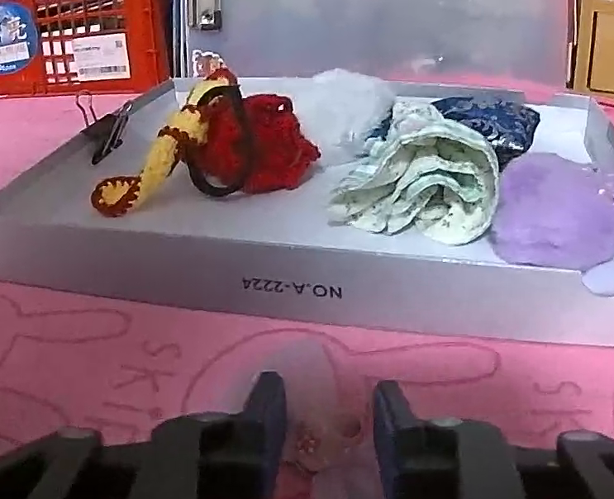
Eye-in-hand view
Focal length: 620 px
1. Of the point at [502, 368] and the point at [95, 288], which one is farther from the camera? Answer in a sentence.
Out of the point at [95, 288] and the point at [502, 368], the one further from the camera is the point at [95, 288].
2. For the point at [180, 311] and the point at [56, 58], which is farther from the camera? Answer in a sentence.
Checking the point at [180, 311] against the point at [56, 58], the farther from the camera turns out to be the point at [56, 58].
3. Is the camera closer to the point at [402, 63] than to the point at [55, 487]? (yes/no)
No.
